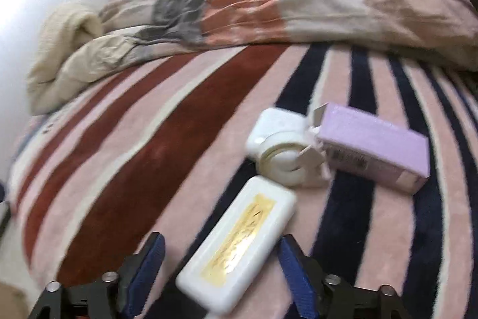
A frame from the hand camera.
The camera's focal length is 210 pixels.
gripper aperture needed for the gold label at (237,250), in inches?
0.5 inches
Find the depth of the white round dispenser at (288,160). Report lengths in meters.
0.122 meters
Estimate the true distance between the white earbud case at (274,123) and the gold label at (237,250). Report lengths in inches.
3.9 inches
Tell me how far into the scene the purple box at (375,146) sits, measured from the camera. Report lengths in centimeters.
10.3 centimeters
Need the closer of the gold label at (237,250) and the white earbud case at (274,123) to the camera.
the gold label
